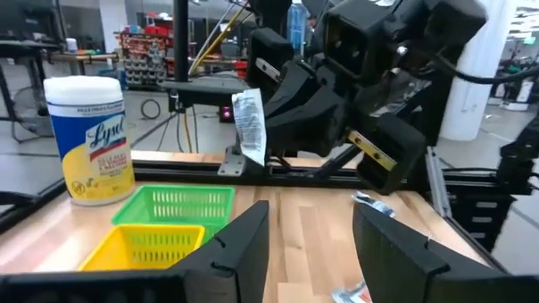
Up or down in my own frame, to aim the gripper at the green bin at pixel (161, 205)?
Move down.
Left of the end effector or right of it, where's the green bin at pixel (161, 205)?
It's left for the green bin.
